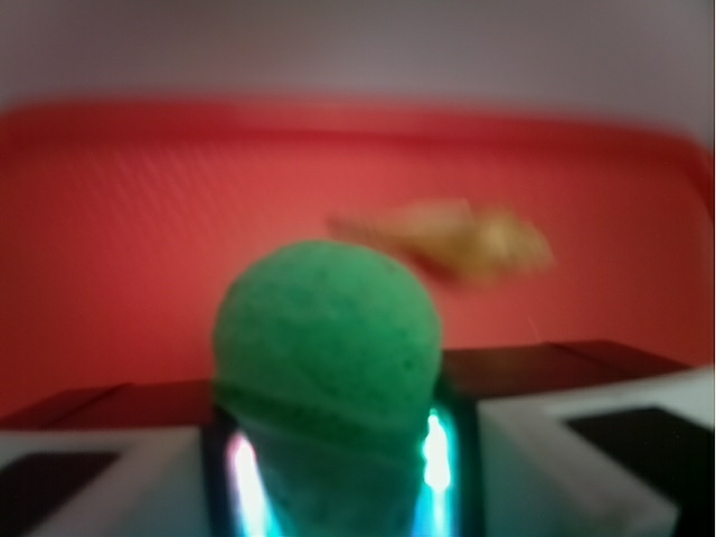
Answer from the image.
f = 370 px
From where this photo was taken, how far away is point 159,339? 13.9 cm.
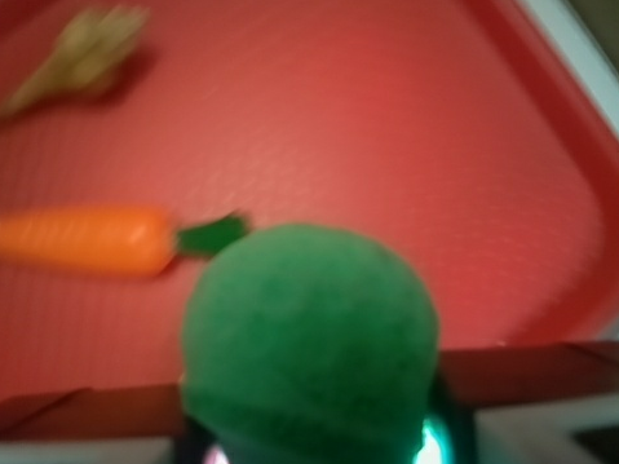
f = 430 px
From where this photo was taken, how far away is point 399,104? 20.1 cm.
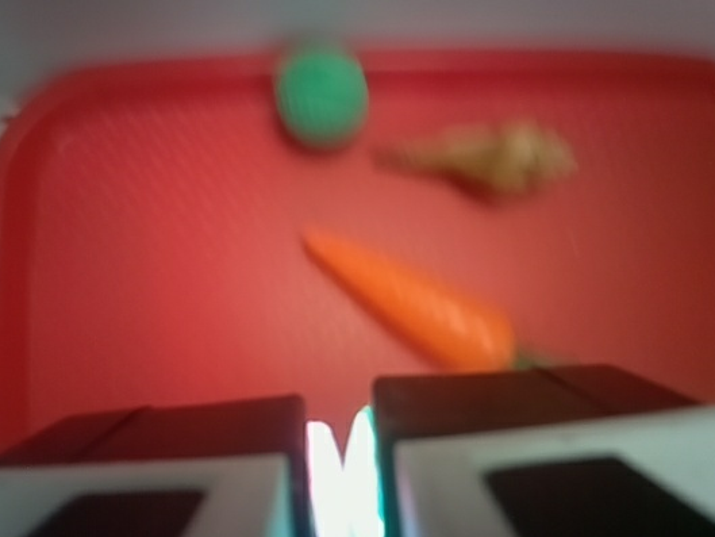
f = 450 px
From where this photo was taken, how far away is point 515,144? 18.1 cm.
